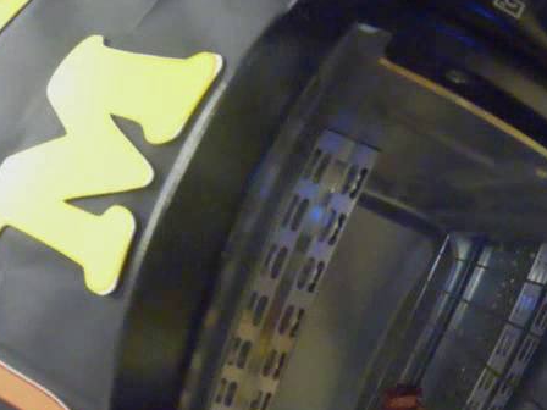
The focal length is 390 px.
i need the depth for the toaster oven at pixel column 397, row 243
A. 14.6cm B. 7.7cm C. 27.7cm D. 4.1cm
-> C
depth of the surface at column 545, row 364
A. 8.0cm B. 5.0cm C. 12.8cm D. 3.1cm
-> C
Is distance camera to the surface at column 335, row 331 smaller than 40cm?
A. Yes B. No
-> A
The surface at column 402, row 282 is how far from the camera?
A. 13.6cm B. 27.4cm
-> B
